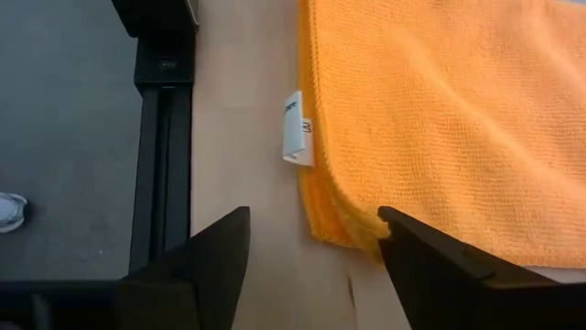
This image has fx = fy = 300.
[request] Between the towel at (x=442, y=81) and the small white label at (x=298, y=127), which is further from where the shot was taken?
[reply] towel
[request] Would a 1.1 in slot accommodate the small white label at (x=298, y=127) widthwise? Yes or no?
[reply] Yes.
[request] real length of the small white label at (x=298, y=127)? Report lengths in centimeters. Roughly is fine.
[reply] 3
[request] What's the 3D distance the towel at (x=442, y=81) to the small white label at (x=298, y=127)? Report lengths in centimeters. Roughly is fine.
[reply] 8
